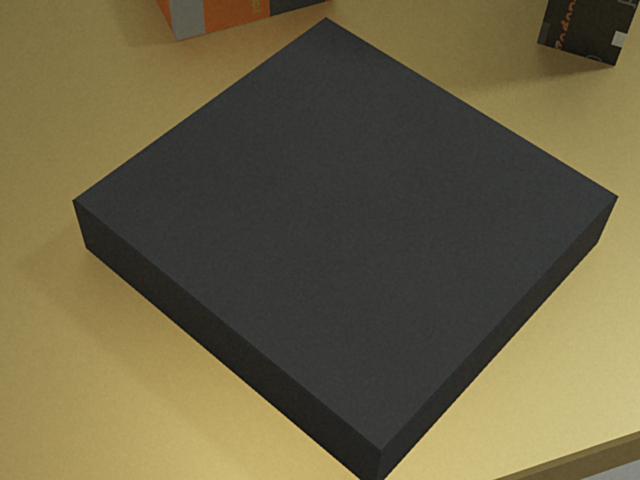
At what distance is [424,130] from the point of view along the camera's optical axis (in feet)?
1.284

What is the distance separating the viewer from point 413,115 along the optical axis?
0.396 m

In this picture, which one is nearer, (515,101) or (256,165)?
(256,165)

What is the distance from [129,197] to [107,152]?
0.213 ft

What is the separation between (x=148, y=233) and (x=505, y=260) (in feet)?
0.440

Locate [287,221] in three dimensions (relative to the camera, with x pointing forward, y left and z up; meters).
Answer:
(0.361, 0.012, 0.007)

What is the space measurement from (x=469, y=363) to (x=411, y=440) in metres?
0.034

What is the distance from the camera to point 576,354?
0.368 m

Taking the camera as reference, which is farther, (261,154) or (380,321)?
(261,154)

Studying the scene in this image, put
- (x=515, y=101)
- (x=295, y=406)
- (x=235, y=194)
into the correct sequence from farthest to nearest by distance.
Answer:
(x=515, y=101), (x=235, y=194), (x=295, y=406)

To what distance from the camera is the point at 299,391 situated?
32.2 cm

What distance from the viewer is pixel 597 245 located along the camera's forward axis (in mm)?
400

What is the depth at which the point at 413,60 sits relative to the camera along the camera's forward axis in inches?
18.27

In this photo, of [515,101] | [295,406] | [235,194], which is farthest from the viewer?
[515,101]

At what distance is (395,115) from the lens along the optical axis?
396 mm

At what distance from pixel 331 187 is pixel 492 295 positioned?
0.076 metres

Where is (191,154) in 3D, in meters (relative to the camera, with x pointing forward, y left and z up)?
(0.380, 0.052, 0.034)

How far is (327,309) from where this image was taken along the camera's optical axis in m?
0.338

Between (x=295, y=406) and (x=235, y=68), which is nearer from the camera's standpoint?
(x=295, y=406)

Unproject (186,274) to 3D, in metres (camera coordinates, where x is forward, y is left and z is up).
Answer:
(0.345, 0.049, -0.013)

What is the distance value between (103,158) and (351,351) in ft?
0.526

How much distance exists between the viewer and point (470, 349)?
0.330 metres

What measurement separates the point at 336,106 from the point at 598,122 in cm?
13.1
